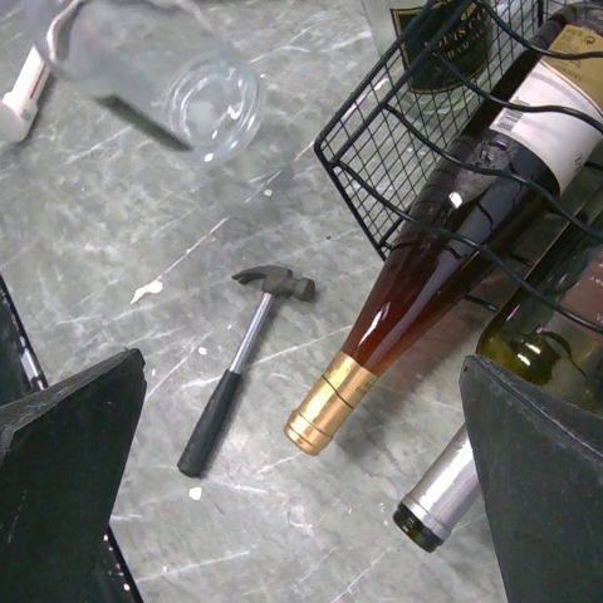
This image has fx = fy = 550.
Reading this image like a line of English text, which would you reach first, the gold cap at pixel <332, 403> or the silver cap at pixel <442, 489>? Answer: The gold cap
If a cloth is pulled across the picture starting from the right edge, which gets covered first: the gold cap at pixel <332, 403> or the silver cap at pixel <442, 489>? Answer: The silver cap
